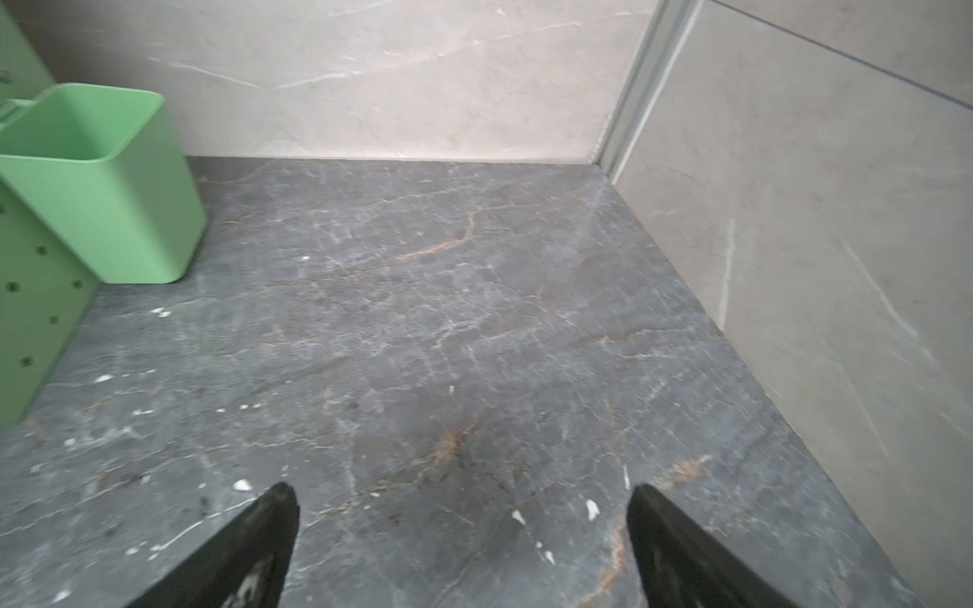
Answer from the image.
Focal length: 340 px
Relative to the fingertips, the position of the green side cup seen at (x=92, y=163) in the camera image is higher.
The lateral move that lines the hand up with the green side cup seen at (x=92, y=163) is 209mm left.
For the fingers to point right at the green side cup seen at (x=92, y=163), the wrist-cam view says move up.
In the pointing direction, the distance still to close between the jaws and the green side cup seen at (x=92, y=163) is 136mm.
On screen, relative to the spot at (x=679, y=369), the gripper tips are lower.
